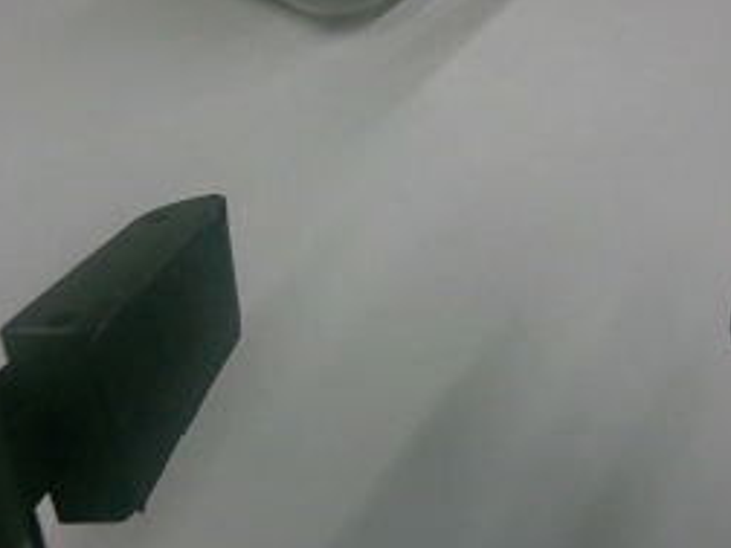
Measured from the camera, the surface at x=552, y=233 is 6 inches away.
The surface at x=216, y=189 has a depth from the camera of 7 inches.
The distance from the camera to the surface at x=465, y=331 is 6 inches.
